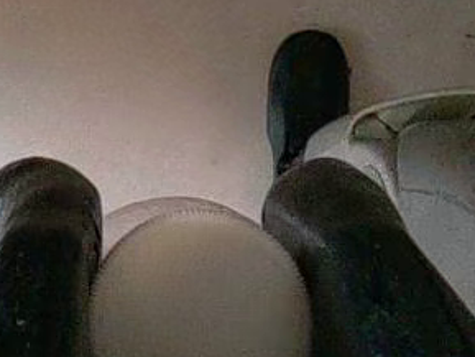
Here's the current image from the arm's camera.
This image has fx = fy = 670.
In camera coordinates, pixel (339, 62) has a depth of 61.6 centimetres.
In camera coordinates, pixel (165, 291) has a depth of 8.1 centimetres.
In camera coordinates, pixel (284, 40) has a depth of 62.1 centimetres.
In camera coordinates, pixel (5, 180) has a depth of 9.4 centimetres.
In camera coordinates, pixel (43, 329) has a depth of 6.1 centimetres.
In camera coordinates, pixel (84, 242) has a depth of 7.9 centimetres.
